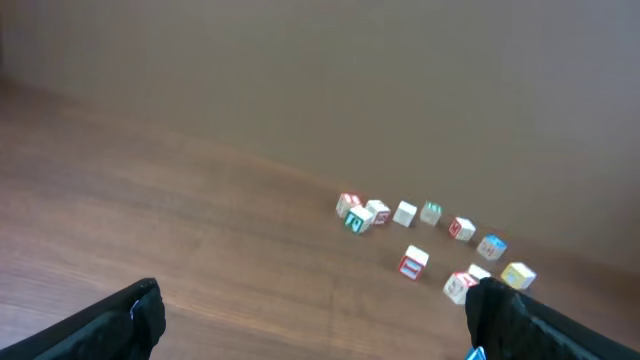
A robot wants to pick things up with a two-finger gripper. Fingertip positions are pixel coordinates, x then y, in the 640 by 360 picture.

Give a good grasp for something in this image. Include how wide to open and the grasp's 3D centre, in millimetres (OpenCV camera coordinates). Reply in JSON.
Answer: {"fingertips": [[394, 257], [428, 276]], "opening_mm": 51, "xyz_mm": [125, 119, 451]}

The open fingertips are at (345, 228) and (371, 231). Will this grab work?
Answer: No

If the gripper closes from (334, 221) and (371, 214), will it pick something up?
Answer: No

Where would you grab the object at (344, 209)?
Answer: [[329, 210], [377, 230]]

